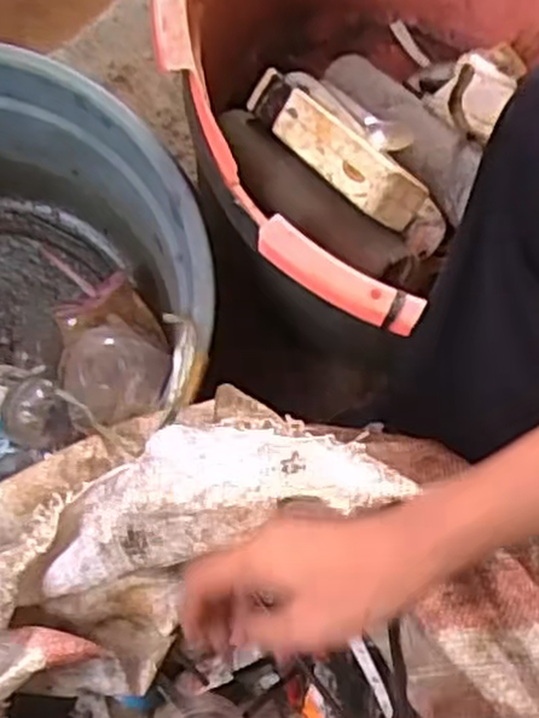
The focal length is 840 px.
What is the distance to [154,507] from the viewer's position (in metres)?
0.555

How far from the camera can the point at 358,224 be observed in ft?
2.273

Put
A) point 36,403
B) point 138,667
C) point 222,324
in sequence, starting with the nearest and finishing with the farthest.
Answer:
1. point 138,667
2. point 36,403
3. point 222,324

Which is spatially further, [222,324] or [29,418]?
[222,324]

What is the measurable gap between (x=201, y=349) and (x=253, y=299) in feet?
0.574

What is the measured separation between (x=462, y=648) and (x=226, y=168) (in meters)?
0.421

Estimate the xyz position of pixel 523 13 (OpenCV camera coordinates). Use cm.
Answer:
(29.2, -39.0, 102.7)

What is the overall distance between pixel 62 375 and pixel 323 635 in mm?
457

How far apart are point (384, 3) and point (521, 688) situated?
79.3 centimetres

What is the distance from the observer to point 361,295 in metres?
0.649

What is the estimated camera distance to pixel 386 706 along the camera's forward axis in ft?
1.995

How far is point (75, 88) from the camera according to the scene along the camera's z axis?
0.758 metres

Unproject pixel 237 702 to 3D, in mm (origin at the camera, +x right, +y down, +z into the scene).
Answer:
(-25, 271, 629)

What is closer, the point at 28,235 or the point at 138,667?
the point at 138,667

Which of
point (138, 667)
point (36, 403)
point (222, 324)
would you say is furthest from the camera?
point (222, 324)

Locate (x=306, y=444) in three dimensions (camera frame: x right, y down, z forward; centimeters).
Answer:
(2.4, 5.7, 54.9)

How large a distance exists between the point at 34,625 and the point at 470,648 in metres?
0.318

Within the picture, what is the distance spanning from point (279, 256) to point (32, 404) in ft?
0.879

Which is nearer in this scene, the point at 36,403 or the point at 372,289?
the point at 372,289

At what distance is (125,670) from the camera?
0.612 m

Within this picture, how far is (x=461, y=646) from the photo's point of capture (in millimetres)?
487

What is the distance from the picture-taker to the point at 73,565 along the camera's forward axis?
57.5cm

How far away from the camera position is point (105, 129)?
0.767 meters
